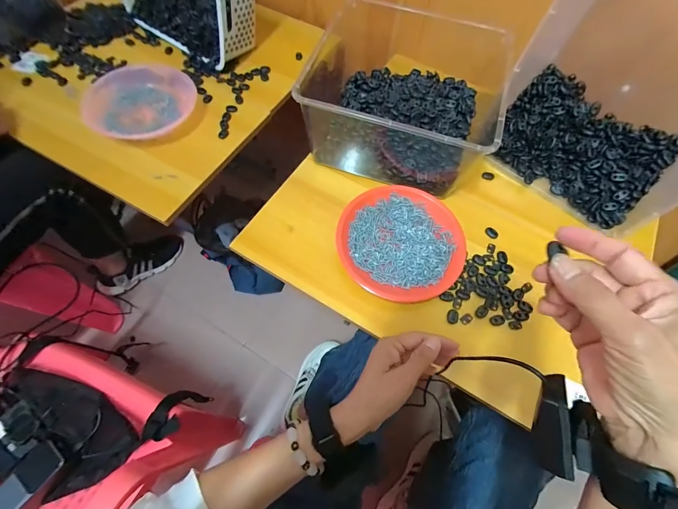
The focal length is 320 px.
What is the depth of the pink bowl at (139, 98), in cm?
59.1
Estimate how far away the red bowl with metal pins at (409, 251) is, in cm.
51.4
